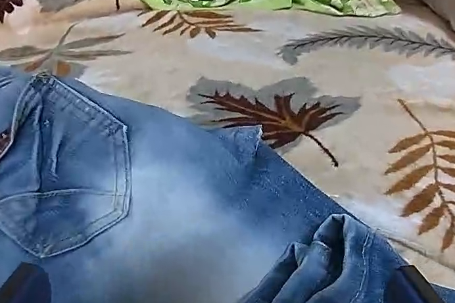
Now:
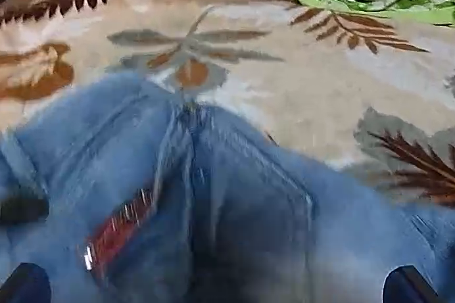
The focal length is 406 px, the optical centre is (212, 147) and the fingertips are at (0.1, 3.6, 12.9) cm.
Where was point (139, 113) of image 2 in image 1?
[7, 84]
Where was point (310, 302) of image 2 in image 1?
[129, 204]
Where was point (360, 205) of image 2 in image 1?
[164, 124]
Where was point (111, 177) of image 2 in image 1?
out of view
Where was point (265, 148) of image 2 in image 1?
[93, 97]
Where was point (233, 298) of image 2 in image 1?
[71, 208]
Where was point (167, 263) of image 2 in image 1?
[20, 185]
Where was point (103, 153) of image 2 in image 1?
out of view
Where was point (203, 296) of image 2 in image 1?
[48, 208]
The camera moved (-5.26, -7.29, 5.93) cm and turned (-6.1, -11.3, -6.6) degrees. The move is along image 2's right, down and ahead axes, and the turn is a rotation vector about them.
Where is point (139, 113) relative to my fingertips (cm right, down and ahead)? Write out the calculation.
Same point in image 1: (7, 84)
Lens distortion: too large to triangulate
Depth ≈ 24.4 cm
Right of the camera = (x - centre x) × depth / focal length = (139 - 212) × 24.4 / 406 = -4.4 cm
Down from the camera = (y - centre y) × depth / focal length = (113 - 147) × 24.4 / 406 = -2.0 cm
From the fingertips = (right, down, depth) - fingertips = (-4.4, -2.0, 24.4) - (0.1, 3.6, 12.9) = (-4.5, -5.6, 11.5) cm
Would the fingertips close on that exact spot? no
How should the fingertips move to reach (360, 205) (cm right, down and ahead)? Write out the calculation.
Same point in image 1: (164, 124)
Lens distortion: small
With the camera's turn undone = (164, 124) rotated by (6.1, 11.3, 6.6) degrees = (250, 80)
Disparity in y = 80 - 205 = -125 px
Pixels from centre = 80 - 147 = -67 px
Depth = (focal length × move down - pixels from centre × move ahead) / disparity = (406 × (-7.29) - (-67) × 5.93) / (-125) = (-2959.74 - (-397.31)) / (-125) = -2562.43 / (-125) = 20.5 cm
Right of the camera ≈ 7.9 cm
Down from the camera ≈ 3.1 cm
From the fingertips = (right, down, depth) - fingertips = (7.9, 3.1, 20.5) - (0.1, 3.6, 12.9) = (7.8, -0.5, 7.6) cm
Would the fingertips close on that exact spot? no
